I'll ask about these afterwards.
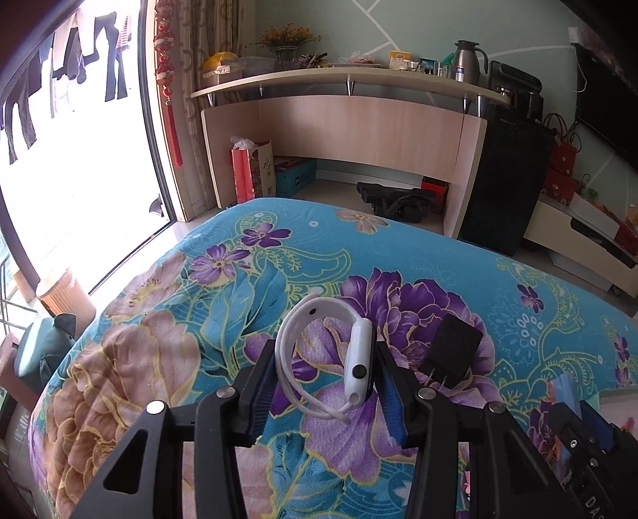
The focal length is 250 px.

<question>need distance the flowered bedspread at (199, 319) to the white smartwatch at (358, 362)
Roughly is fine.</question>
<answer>18 cm</answer>
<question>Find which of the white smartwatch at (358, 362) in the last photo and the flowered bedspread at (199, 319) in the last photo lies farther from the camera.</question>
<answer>The flowered bedspread</answer>
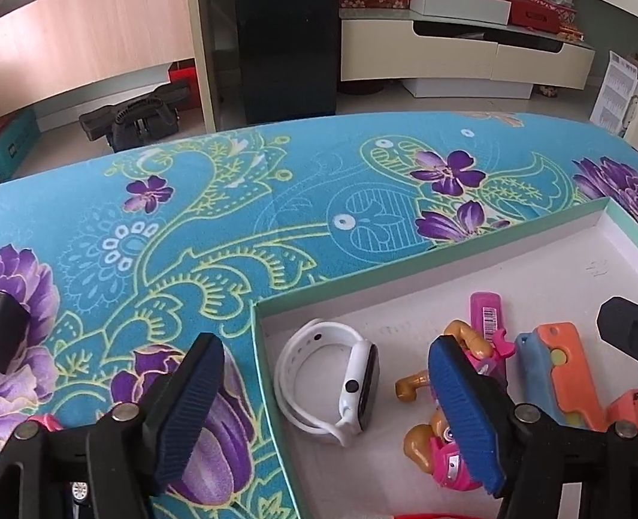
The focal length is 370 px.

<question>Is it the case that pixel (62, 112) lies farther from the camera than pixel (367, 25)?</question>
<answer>Yes</answer>
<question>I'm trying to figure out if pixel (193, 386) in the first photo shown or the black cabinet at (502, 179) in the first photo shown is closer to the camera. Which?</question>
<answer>Pixel (193, 386) in the first photo shown</answer>
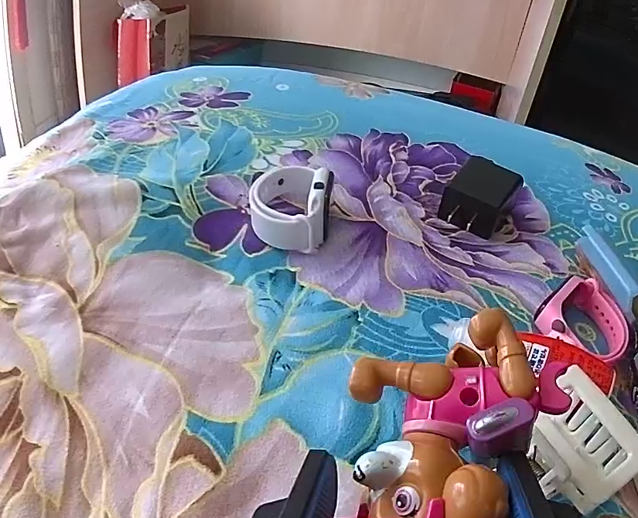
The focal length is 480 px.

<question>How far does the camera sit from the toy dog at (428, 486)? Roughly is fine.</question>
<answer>9 cm</answer>
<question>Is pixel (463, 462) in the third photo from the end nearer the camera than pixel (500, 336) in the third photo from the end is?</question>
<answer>Yes</answer>
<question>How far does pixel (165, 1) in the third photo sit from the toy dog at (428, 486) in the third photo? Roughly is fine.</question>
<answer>173 cm</answer>
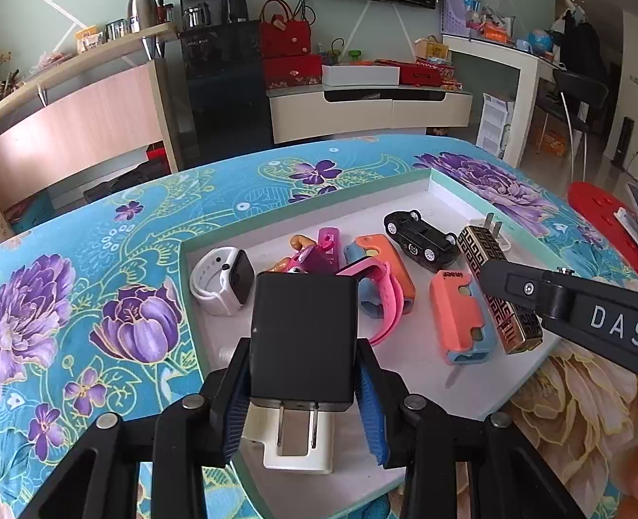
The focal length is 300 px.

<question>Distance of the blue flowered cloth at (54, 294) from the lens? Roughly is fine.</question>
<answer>22 cm</answer>
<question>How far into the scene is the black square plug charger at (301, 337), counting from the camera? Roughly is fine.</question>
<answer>10 cm</answer>
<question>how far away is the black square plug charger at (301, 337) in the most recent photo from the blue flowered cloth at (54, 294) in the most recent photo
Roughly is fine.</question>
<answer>30 cm</answer>
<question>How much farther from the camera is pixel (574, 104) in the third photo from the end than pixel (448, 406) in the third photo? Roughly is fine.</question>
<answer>133 cm</answer>
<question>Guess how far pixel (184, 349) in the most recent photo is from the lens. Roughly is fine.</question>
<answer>19 cm</answer>
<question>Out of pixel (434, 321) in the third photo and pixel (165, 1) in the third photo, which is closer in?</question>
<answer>Pixel (434, 321) in the third photo</answer>
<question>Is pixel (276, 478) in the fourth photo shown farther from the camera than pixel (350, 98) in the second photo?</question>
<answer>No</answer>
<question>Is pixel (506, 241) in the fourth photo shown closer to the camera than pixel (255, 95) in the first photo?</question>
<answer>Yes</answer>
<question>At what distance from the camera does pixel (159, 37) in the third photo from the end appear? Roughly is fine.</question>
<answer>102 cm</answer>
